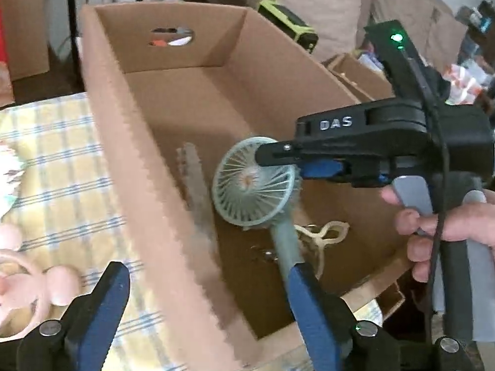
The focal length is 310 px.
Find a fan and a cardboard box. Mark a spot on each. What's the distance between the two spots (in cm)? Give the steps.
Fan: at (252, 195), depth: about 26.5 cm
Cardboard box: at (241, 81), depth: about 44.5 cm
Difference in the image plane: about 17.1 cm
Depth difference = 44.5 - 26.5 = 18.0 cm
Total distance = sqrt(difference in the image plane^2 + depth difference^2) = sqrt(17.1^2 + 18.0^2) = 24.8 cm
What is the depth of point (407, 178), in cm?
16.2
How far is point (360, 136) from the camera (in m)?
0.160
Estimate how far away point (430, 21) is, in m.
1.140
